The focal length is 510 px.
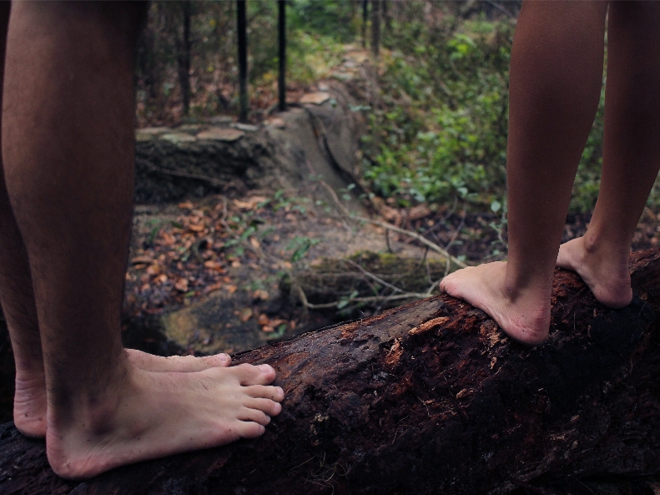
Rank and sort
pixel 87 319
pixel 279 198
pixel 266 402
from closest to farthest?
pixel 87 319
pixel 266 402
pixel 279 198

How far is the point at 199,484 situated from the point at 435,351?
64 cm

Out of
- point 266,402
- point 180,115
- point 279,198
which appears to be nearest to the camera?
point 266,402

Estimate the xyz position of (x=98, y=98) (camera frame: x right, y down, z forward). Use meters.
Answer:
(-0.40, -0.26, 0.90)

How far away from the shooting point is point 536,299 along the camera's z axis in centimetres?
131

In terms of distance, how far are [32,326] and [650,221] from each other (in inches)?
160

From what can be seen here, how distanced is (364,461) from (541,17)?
1055 mm

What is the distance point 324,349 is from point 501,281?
0.52 m

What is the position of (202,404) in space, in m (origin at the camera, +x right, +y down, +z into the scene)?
(-0.29, 0.35, 1.17)

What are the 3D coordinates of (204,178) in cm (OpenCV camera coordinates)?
(-101, -56, 417)

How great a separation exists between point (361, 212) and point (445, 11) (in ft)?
20.1

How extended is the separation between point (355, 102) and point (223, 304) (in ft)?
12.0

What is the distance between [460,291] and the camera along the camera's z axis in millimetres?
1496

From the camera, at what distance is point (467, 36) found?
818 cm

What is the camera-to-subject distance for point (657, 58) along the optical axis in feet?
4.09

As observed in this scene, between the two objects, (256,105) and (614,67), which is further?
(256,105)

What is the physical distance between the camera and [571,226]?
418cm

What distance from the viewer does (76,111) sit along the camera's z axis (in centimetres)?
88

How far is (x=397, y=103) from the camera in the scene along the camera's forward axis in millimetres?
6923

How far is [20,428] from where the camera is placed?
1209mm

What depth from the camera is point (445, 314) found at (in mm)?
1433

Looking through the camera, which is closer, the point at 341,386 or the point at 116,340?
the point at 116,340

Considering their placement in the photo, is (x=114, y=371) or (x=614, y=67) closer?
(x=114, y=371)
